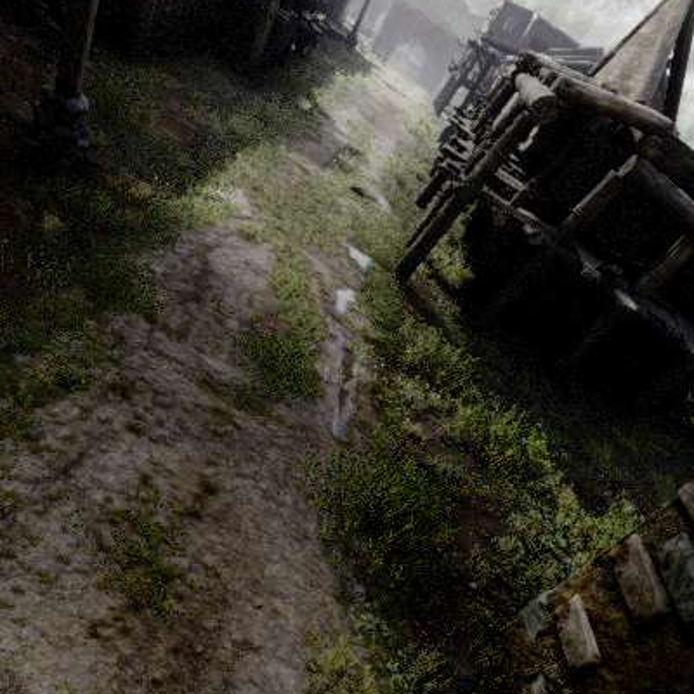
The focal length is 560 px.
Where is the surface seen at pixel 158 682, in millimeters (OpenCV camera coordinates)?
(-1375, 2469, 3933)

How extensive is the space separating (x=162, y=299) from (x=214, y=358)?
124cm

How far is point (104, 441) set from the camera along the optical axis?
553cm

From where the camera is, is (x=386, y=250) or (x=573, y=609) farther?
(x=386, y=250)

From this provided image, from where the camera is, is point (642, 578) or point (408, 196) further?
point (408, 196)

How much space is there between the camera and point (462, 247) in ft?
60.5

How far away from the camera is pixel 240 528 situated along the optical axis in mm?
5423

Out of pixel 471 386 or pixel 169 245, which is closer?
pixel 169 245

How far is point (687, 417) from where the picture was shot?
17.1 meters

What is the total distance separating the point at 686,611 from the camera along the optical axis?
13.2ft

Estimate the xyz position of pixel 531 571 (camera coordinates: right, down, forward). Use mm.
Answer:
(2516, 3061, 7167)

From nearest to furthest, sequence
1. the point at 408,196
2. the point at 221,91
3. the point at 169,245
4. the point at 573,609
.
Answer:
the point at 573,609
the point at 169,245
the point at 221,91
the point at 408,196

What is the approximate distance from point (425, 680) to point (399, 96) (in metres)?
35.2

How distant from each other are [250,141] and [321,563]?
43.0 feet

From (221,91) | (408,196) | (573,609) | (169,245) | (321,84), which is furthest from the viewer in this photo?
(321,84)

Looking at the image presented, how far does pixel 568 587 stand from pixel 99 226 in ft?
27.0

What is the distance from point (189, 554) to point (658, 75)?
15.5 m

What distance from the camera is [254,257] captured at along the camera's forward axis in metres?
10.5

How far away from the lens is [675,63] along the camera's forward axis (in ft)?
56.8

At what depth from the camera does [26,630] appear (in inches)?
151

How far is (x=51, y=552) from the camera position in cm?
440

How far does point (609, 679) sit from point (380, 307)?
26.6 ft

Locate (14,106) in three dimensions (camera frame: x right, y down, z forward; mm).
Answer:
(-5991, -4291, 10854)
